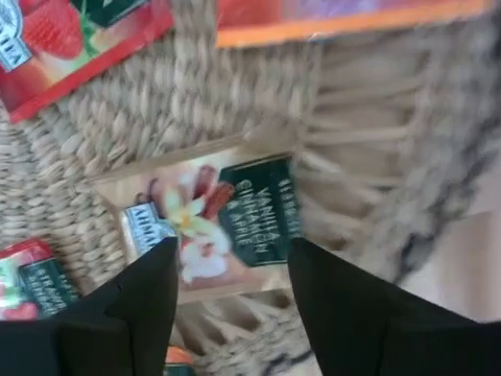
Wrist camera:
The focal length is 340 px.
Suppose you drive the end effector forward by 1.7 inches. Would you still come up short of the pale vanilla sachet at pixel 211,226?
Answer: No.
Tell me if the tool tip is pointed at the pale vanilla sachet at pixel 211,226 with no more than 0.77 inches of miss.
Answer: Yes.
